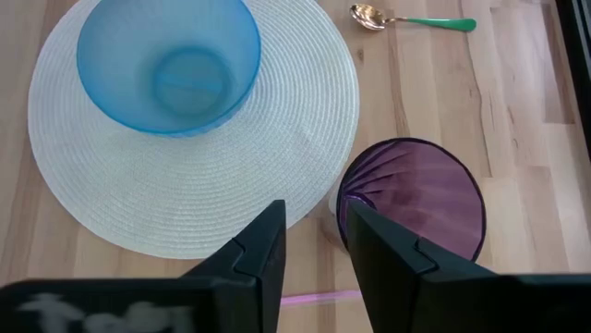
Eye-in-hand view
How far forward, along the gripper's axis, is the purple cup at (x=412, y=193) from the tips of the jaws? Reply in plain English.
Roughly 3.3 inches ahead of the tips.
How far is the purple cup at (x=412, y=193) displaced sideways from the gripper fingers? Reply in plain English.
About 2.7 inches to the right.
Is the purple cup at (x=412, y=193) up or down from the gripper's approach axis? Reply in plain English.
Go down.
